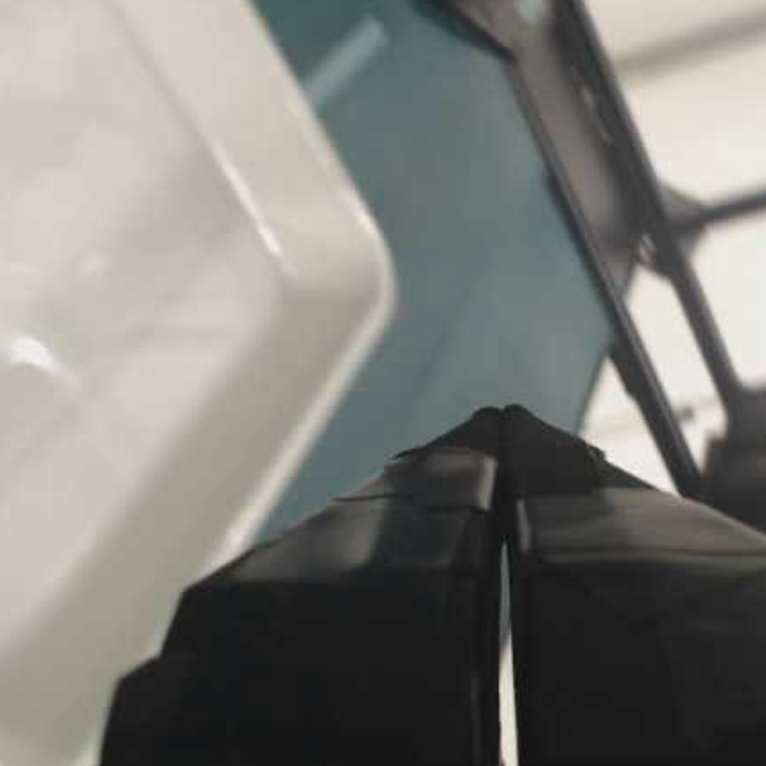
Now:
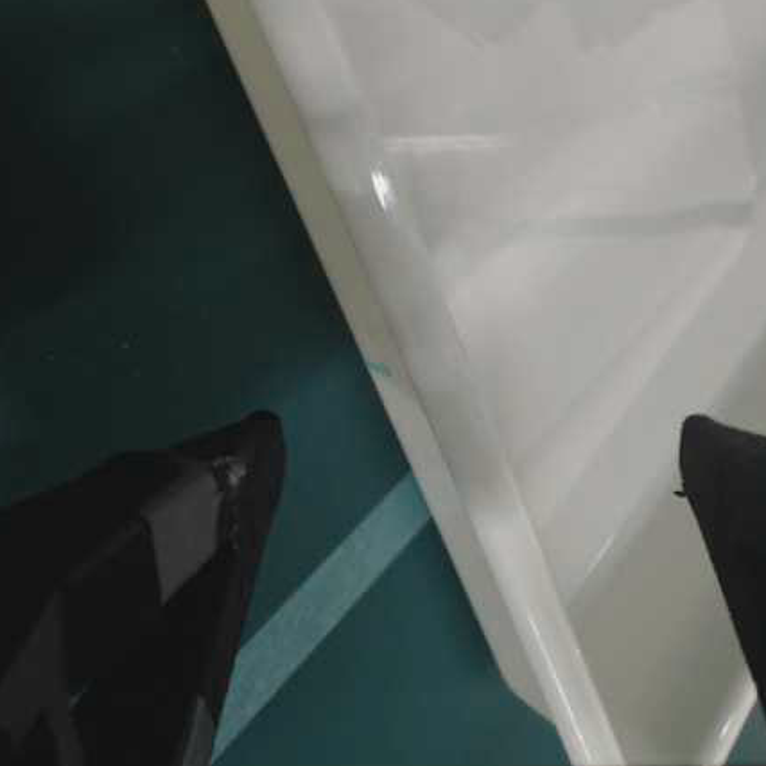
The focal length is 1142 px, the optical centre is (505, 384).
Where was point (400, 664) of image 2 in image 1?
out of view
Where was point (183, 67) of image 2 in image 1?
out of view
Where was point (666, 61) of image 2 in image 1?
[25, 225]
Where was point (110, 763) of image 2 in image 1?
on the gripper
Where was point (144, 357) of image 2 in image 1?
out of view
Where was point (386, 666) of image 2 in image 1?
out of view
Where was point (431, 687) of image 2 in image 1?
out of view
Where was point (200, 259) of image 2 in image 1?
out of view
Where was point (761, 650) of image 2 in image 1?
on the gripper
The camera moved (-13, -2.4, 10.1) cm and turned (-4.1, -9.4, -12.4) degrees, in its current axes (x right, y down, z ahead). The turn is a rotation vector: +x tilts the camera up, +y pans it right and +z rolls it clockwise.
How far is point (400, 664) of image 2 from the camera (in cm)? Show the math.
Match in image 1: out of view, so can't triangulate
Estimated depth ≈ 24.0 cm
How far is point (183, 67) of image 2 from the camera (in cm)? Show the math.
Match in image 1: out of view, so can't triangulate
Estimated depth ≈ 19.0 cm
